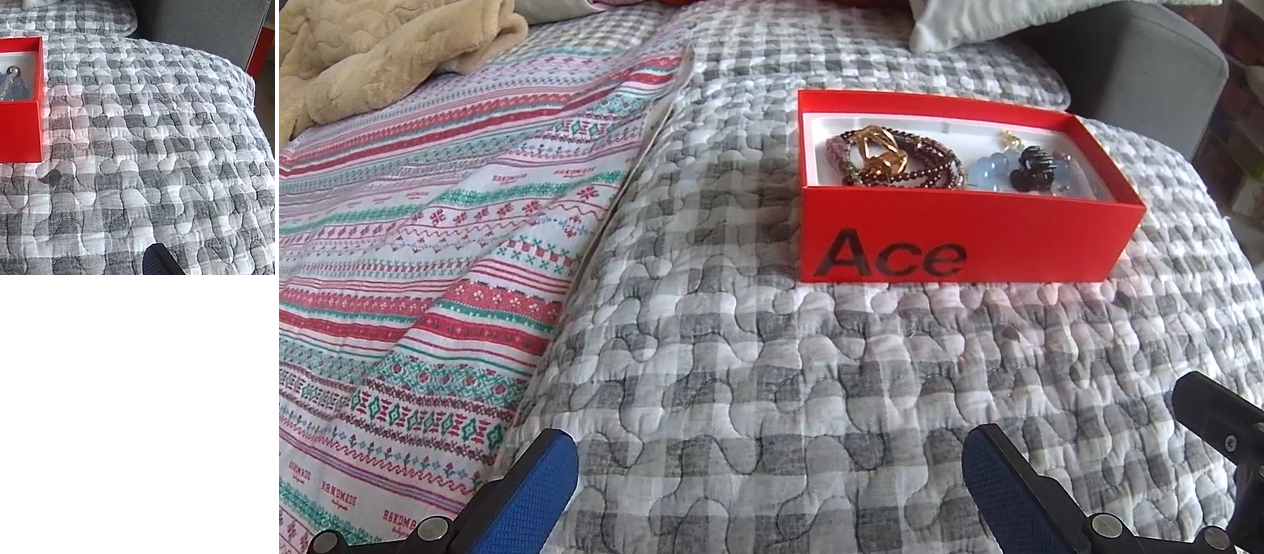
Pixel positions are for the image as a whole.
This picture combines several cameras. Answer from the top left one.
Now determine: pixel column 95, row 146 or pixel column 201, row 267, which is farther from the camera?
Pixel column 95, row 146.
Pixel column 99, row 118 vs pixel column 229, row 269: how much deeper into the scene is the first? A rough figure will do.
8 centimetres.
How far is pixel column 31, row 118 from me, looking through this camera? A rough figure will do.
17 centimetres.
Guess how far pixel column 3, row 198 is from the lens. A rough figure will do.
18 centimetres.
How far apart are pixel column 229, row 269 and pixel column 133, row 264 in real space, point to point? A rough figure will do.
7 centimetres.
